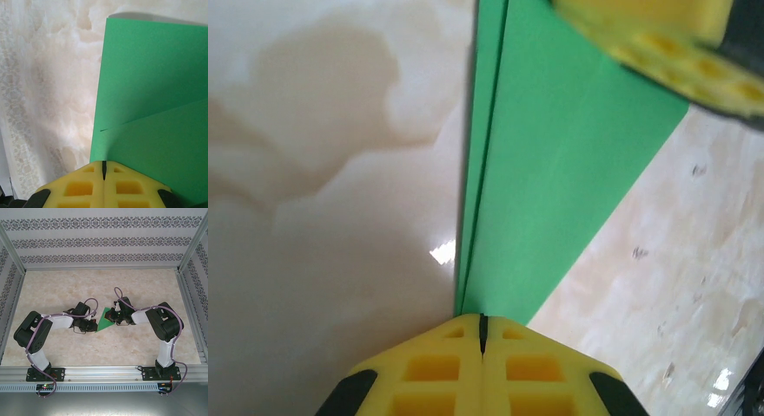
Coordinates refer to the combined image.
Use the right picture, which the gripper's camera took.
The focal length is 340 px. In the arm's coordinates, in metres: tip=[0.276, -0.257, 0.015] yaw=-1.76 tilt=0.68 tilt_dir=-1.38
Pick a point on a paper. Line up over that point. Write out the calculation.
Paper: at (556, 173)
Spot straight below the gripper: (476, 330)
Offset right in the image: about 0.026 m
Offset up in the image: about 0.043 m
Image right, in the arm's axes = (cos(yaw), sin(yaw)) = (cos(-1.76), sin(-1.76)) = (-0.188, -0.982)
Image up, in the arm's axes = (-sin(yaw), cos(yaw)) = (0.982, -0.188)
Move = offset right * image right + offset up * image up = 0.026 * (-0.188, -0.982) + 0.043 * (0.982, -0.188) = (0.037, -0.034) m
Target = tip + move = (0.276, -0.257) + (0.037, -0.034) = (0.313, -0.291) m
Distance to move = sqrt(0.037^2 + (-0.034)^2) = 0.050 m
Already lined up (within 0.02 m)? 0.050 >= 0.02, so no
